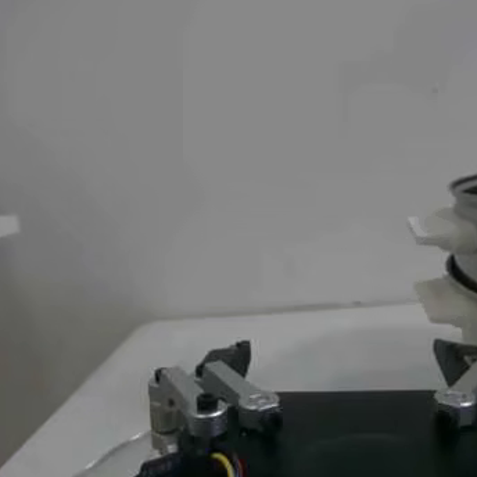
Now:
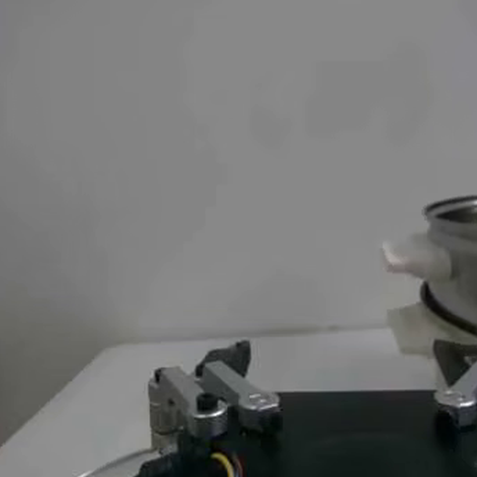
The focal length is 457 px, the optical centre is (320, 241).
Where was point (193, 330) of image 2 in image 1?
[221, 308]
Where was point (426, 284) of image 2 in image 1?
[452, 257]
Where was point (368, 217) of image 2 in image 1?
[389, 195]
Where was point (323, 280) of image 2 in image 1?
[347, 258]
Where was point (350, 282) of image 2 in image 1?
[372, 259]
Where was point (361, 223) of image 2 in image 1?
[383, 202]
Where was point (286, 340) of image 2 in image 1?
[311, 316]
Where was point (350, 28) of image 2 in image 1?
[369, 7]
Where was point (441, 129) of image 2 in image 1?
[462, 106]
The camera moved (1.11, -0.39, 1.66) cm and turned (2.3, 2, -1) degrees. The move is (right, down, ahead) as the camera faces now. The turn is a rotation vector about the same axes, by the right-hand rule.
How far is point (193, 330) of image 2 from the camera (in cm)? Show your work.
In image 1: (221, 308)
Lens distortion: small
Without the rotation = (221, 308) rotated by (-2.3, -2, 1) degrees = (202, 326)
Shift in x = 202 - 193 = 9 px, too small to triangulate
Depth by eye ≈ 71.3 cm
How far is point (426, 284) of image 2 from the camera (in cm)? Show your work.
In image 1: (452, 257)
Lens distortion: small
Without the rotation = (452, 257) rotated by (-2.3, -2, 1) degrees = (435, 277)
Shift in x = 435 - 426 = 9 px, too small to triangulate
Depth by eye ≈ 36.2 cm
